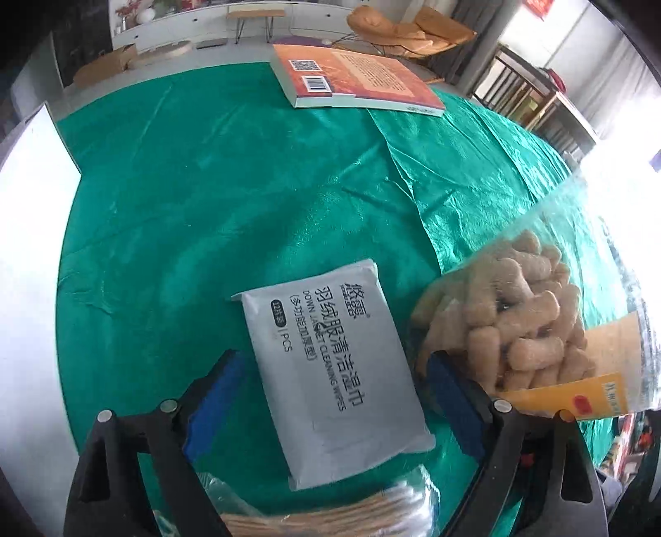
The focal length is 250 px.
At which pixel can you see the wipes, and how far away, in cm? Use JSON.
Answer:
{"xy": [337, 378], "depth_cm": 12.6}

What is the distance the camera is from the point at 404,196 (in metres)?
0.208

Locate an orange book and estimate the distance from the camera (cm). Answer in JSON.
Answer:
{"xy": [351, 81], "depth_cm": 24.2}

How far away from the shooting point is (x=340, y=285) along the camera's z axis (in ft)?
0.477

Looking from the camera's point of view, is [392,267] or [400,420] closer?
[400,420]

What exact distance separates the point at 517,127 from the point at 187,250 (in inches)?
27.76

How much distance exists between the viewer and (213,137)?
7.56 inches

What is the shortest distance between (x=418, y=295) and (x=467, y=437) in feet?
0.383

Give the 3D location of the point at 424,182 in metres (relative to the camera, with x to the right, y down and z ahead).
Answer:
(0.087, -0.099, 0.224)

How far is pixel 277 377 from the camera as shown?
12.2cm

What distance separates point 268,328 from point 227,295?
39 mm

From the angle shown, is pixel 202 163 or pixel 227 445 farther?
pixel 202 163

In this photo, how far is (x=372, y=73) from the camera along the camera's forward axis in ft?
0.855

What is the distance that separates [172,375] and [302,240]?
0.121 m

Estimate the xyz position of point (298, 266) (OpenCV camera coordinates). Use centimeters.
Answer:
(-2.3, -1.1, 16.4)

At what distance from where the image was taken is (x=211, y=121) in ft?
0.657

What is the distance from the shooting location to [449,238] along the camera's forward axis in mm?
204

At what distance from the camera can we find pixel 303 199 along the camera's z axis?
184mm
